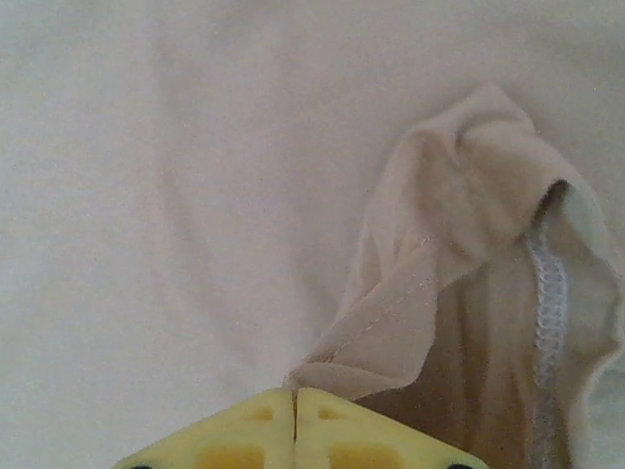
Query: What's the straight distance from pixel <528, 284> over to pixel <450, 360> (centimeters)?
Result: 2.7 centimeters
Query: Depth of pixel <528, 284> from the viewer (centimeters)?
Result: 11.2 centimeters
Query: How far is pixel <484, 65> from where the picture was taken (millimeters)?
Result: 112 millimeters
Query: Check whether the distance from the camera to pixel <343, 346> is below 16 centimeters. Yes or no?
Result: yes
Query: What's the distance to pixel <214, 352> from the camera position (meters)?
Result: 0.153 meters
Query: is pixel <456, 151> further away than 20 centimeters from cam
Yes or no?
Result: no
